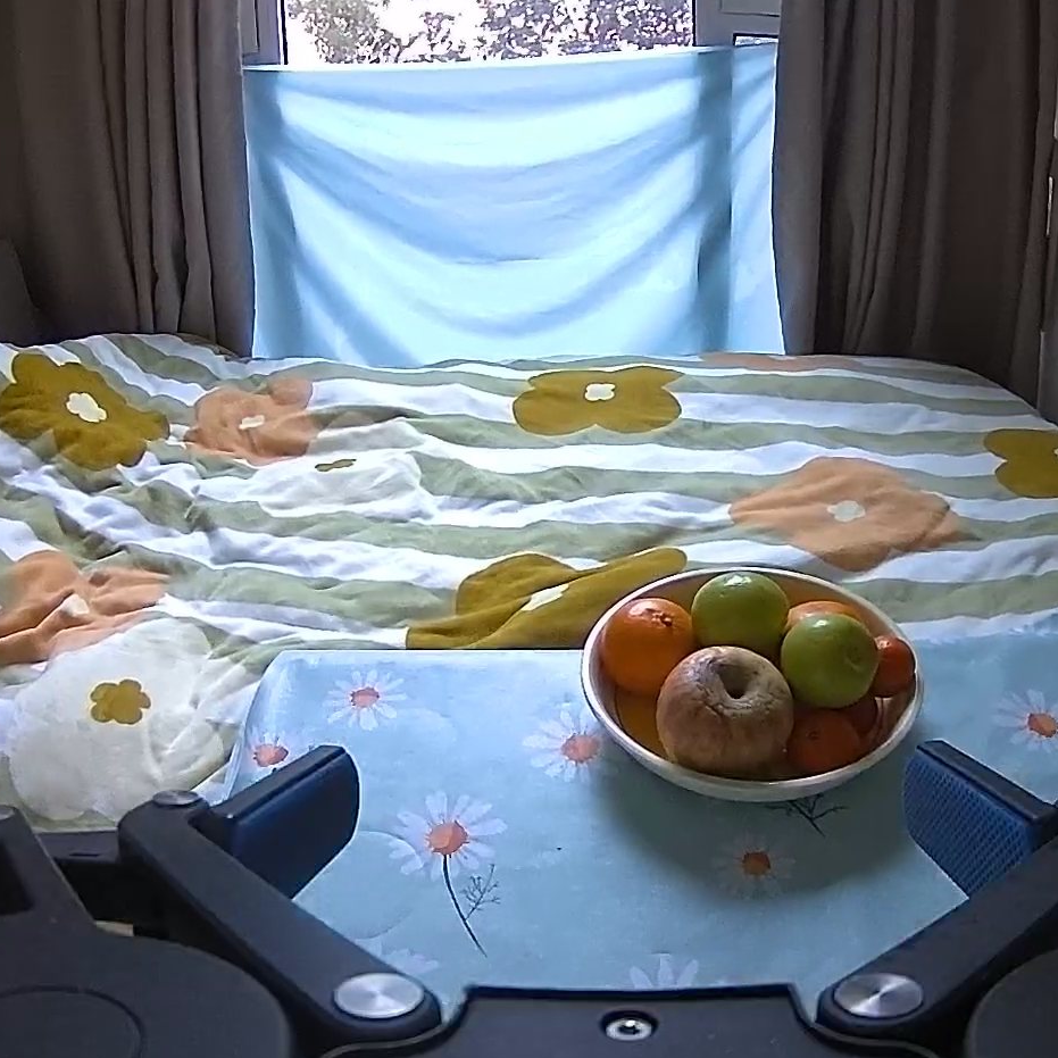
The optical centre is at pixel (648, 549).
Operator: What are the coordinates, in centimetres, of the wrinkled brownish apple in a camera-centered frame with axes x right, y down, z forward?
Robot: (4.7, 7.4, 41.5)
